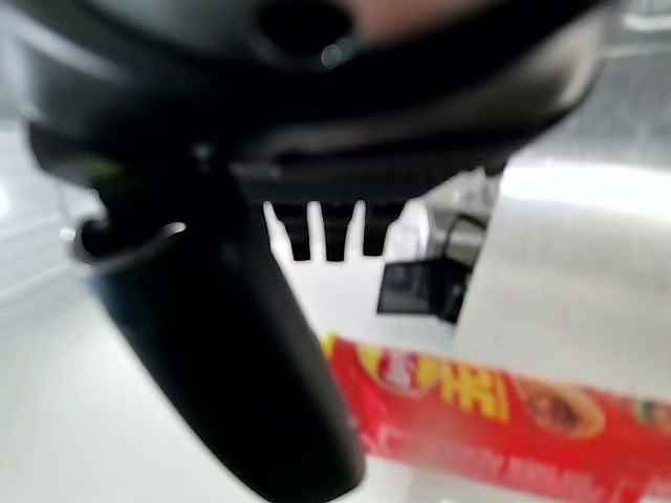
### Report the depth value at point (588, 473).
The range from the camera to point (588, 473) is 153 millimetres.

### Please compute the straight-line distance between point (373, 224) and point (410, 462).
Measured in 3D, the distance from point (373, 224) to point (410, 462) is 131 millimetres.

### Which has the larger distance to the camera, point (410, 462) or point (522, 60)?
Between point (410, 462) and point (522, 60), the more distant from the lens is point (410, 462).

